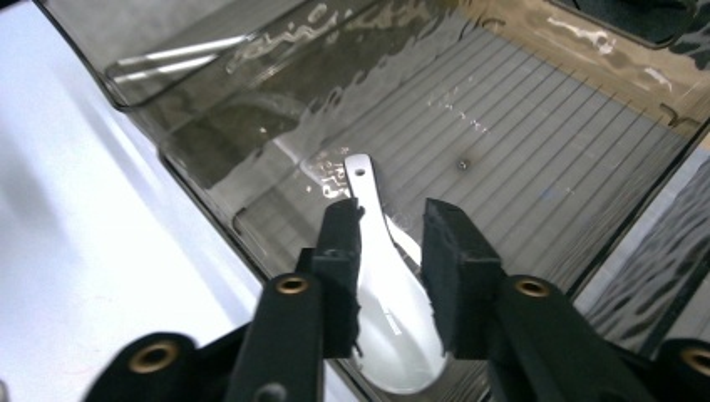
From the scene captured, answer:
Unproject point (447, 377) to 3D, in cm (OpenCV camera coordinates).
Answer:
(4.3, 8.1, 16.6)

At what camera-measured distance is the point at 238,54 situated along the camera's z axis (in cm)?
17.9

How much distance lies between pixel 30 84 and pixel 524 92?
375mm

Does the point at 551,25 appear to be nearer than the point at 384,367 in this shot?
No

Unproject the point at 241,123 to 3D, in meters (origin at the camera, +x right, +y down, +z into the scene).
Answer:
(-0.065, -0.046, 0.212)

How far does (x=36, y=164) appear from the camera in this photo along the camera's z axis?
0.822ft

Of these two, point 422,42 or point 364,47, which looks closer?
point 364,47

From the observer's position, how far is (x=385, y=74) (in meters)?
0.258

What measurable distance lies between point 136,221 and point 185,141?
0.231 feet

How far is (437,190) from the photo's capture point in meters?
0.215

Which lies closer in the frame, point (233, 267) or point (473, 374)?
point (473, 374)

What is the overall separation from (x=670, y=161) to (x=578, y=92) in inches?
2.62

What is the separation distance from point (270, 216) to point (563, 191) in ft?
0.547

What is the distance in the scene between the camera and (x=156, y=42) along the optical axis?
0.291 meters

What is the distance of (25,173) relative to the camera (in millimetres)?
248

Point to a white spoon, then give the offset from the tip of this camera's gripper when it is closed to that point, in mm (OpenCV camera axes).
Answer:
[389, 322], offset (8, 49, 60)

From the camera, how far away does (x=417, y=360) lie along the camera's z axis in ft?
0.528

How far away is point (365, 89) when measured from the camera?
0.253m
